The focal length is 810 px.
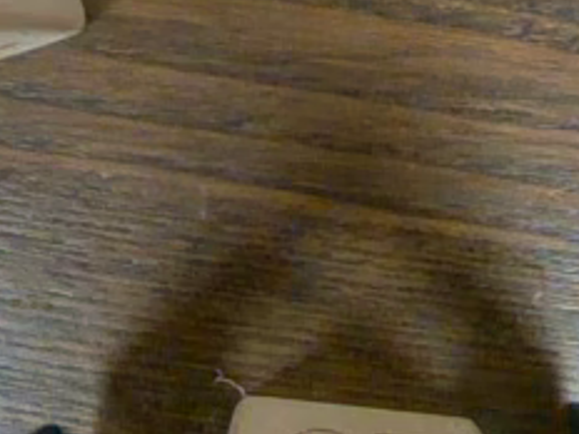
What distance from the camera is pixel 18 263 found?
0.100m

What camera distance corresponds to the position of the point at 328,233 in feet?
0.318

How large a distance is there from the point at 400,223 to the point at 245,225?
0.018 meters

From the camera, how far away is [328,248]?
0.097 meters

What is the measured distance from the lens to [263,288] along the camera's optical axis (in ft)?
0.324

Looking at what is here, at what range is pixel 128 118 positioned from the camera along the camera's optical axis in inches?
3.76

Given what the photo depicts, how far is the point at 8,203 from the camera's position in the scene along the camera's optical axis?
3.88 inches

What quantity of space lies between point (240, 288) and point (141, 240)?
0.53 inches

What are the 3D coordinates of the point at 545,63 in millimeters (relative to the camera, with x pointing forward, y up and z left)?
(91, 18, -29)

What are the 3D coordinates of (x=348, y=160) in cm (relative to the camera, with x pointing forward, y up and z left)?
(9.5, 0.7, -0.7)

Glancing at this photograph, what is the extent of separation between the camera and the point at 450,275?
97mm

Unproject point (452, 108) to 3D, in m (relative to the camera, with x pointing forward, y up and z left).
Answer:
(0.093, 0.013, -0.019)

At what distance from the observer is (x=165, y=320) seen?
0.329ft

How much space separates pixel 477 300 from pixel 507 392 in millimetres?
12

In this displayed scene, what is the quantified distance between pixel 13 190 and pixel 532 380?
0.067m

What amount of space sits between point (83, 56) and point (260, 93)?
2.1 cm

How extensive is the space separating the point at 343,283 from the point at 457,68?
0.029 metres

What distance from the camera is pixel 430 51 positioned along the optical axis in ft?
0.301
